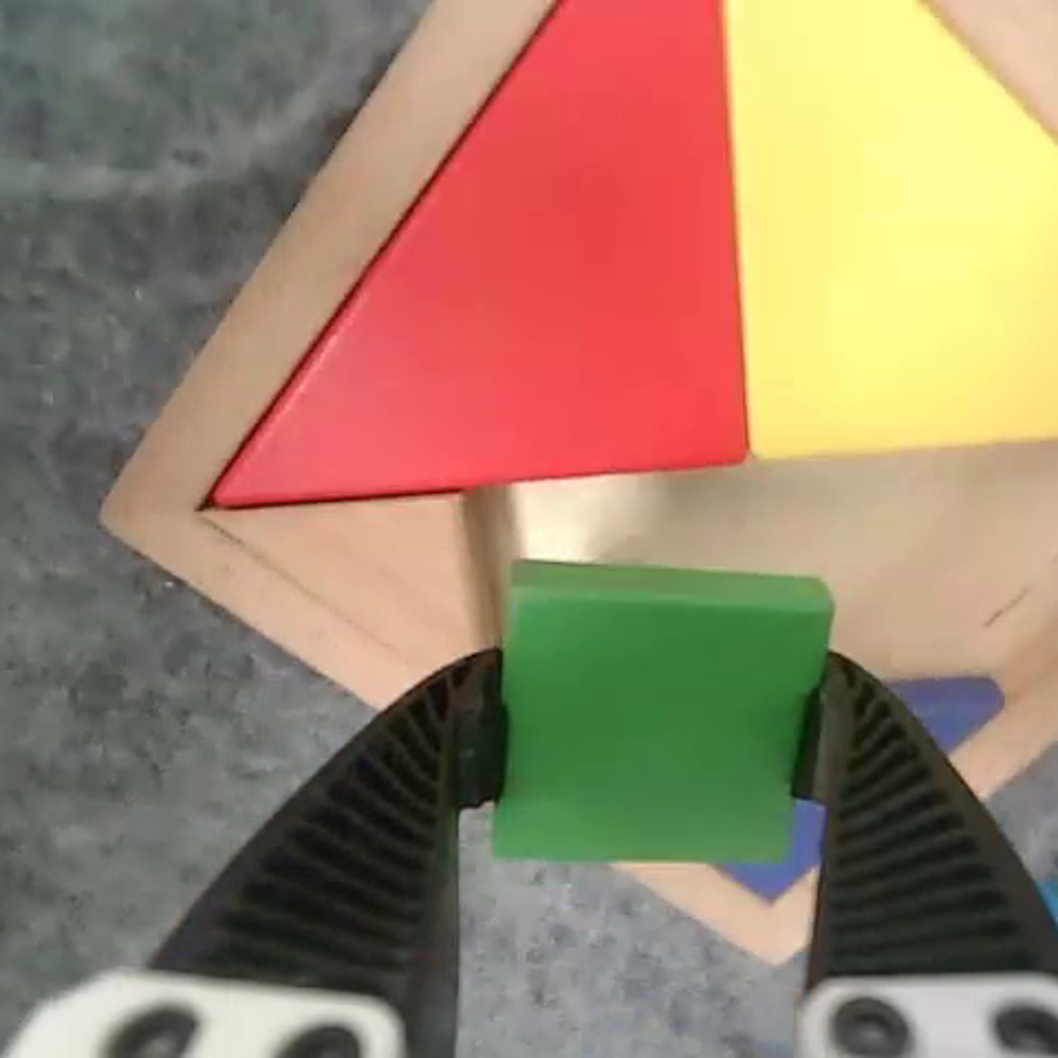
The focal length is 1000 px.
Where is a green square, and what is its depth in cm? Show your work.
Position in the image: (653, 664)
Edge pixels: (507, 708), (806, 724)
Size in the image = √((806 - 507)² + (724 - 708)²) = 299 px
Actual size ≈ 3.5 cm
Depth = focal length × actual size / size in the image = 1000 × 3.5 / 299 = 11.7 cm
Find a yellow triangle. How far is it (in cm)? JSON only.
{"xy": [940, 245], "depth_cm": 12.4}
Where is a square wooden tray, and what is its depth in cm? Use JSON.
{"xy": [281, 578], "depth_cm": 14.5}
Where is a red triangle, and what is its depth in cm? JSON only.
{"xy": [545, 309], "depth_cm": 12.8}
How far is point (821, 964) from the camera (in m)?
0.080
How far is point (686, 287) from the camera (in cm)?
12.7
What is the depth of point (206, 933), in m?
0.082
